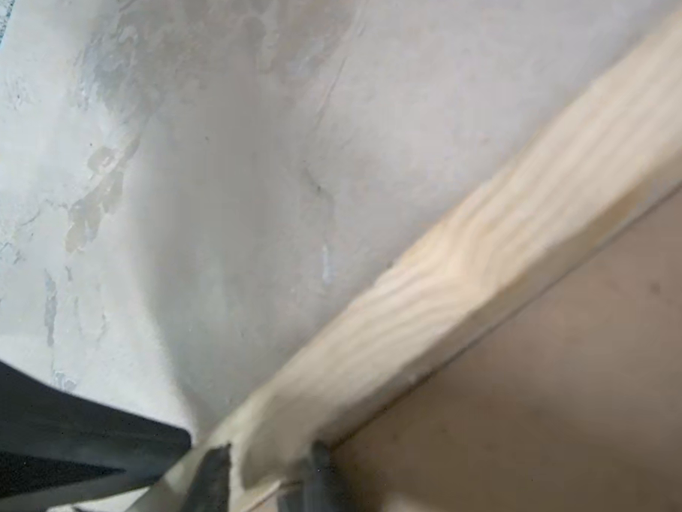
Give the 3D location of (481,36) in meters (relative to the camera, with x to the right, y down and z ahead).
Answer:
(0.028, -0.043, 0.105)

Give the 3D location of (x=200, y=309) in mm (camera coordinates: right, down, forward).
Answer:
(-45, 15, 156)

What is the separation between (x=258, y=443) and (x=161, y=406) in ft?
0.202

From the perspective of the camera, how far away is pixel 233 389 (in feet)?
0.469

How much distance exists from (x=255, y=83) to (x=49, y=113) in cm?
20.9

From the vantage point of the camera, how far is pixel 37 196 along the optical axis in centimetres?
27.7

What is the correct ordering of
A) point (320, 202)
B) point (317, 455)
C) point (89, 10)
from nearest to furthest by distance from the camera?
point (317, 455)
point (320, 202)
point (89, 10)

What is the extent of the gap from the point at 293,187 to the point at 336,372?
0.164ft

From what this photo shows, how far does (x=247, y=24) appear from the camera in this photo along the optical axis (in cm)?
16.2

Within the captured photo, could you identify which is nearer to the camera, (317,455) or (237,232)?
(317,455)

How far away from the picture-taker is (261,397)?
118mm

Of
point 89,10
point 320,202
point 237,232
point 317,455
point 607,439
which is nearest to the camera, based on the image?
point 607,439

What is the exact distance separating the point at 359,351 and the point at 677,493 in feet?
0.165

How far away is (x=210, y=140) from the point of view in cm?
16.6

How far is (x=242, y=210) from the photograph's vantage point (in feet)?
0.491

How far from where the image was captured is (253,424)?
0.118 metres

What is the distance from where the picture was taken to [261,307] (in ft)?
0.457

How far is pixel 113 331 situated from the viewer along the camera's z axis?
19.2 centimetres

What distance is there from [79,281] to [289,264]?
13.5cm

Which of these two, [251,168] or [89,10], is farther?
[89,10]

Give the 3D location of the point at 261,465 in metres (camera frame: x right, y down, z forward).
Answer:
(-0.019, 0.043, 0.118)

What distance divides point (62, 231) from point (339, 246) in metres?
0.185

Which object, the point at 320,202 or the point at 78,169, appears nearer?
the point at 320,202
